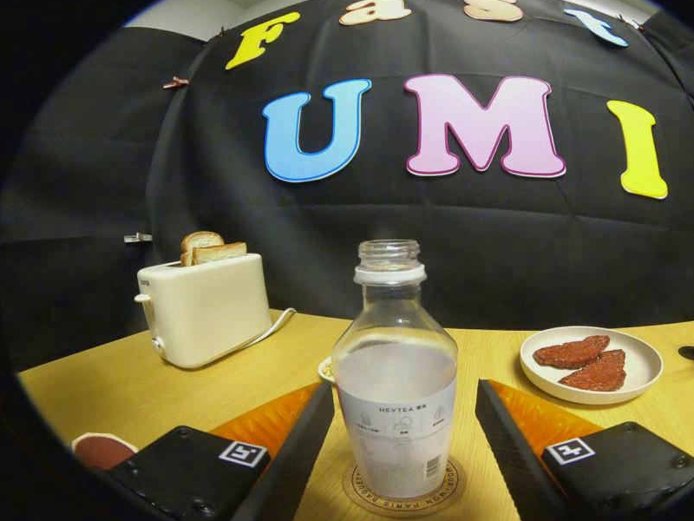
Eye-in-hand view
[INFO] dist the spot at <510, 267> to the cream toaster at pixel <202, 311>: 56 cm
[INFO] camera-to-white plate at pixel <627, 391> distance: 12 cm
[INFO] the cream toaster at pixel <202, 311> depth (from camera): 38 cm
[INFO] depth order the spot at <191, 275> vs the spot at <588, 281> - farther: The spot at <588, 281>
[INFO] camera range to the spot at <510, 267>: 50 cm
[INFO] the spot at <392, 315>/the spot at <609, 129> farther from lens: The spot at <609, 129>
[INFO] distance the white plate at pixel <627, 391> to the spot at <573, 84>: 72 cm
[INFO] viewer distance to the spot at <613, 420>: 11 cm
